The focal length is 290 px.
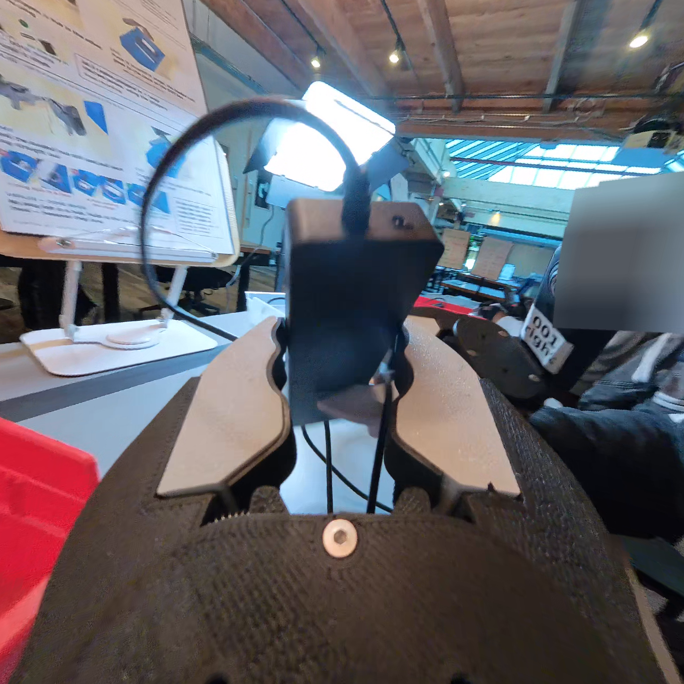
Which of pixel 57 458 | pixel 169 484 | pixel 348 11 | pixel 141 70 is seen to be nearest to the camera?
pixel 169 484

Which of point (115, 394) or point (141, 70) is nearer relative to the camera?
point (115, 394)

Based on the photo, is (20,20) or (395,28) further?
(395,28)

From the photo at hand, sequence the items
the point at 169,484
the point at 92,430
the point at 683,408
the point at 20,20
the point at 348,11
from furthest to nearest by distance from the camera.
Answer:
the point at 348,11 → the point at 683,408 → the point at 20,20 → the point at 92,430 → the point at 169,484

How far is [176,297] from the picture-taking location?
0.519m

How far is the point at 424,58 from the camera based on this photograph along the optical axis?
153.02 inches

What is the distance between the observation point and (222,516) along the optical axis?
64 mm

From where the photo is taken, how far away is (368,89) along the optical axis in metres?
4.331

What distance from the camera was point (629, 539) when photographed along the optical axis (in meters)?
0.371

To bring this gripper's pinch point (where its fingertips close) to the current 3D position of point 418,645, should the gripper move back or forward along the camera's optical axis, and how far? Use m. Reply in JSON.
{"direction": "back", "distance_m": 0.105}

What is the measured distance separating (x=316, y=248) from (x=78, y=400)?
15.43 inches

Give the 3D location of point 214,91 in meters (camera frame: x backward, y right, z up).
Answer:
(-4.315, -1.921, 3.769)

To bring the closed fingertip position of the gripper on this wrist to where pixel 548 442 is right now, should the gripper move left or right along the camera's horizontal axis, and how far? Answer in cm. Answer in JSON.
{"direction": "right", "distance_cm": 21.5}

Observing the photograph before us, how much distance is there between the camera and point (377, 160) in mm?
697

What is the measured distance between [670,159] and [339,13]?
13.800 feet

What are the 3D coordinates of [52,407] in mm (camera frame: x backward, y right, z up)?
(-308, -311, -70)

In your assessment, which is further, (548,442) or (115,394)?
(115,394)

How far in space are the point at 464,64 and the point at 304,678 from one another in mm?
5588

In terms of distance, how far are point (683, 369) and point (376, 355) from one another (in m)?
1.031

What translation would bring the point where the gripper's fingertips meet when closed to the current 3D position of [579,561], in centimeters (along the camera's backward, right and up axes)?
(9.4, 4.2, -4.8)

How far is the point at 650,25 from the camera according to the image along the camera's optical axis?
264.6 cm

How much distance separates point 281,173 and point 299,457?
0.723m

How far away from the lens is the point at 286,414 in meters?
0.079

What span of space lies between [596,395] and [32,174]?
4.049ft

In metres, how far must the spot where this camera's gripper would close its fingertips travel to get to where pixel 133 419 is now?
0.303

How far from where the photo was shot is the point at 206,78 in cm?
416.6

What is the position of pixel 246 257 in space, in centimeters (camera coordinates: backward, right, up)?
(-217.4, -72.2, 64.1)
